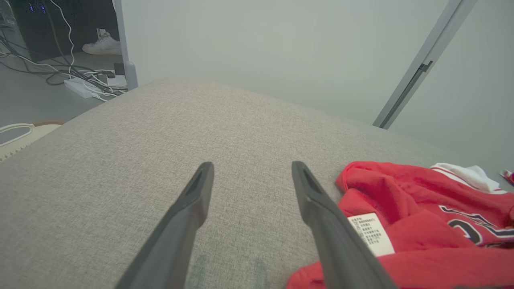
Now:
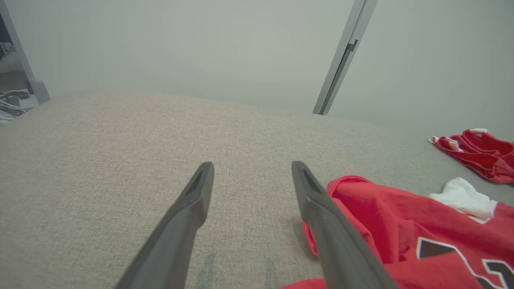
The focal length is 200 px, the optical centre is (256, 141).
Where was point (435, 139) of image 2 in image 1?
[507, 174]
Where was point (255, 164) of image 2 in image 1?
[332, 161]
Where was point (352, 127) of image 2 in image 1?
[421, 146]
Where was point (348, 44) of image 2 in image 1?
[422, 64]
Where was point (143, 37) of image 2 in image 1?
[225, 37]
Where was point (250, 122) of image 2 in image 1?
[322, 124]
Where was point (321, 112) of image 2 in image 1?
[382, 126]
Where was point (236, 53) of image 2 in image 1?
[306, 60]
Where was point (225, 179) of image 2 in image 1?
[308, 168]
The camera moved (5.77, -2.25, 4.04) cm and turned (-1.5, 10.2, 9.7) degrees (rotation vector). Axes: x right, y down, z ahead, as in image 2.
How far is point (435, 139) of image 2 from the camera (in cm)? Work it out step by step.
In image 1: (507, 174)
Lens distortion: too large to triangulate
Depth: about 40.5 cm
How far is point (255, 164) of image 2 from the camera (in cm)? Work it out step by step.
In image 1: (332, 161)
Lens distortion: small
Corrected for the turn = (332, 161) rotated by (1.5, -10.2, -9.7) degrees = (295, 145)
Shift in x = 295 - 255 = 40 px
Pixels from centre = 295 - 256 = 39 px
Depth = (focal length * move right - pixels from centre * move ahead) / shift = (200 * 5.77 - 39 * 4.04) / 40 = (1154 - 157.56) / 40 = 996.44 / 40 = 24.9 cm
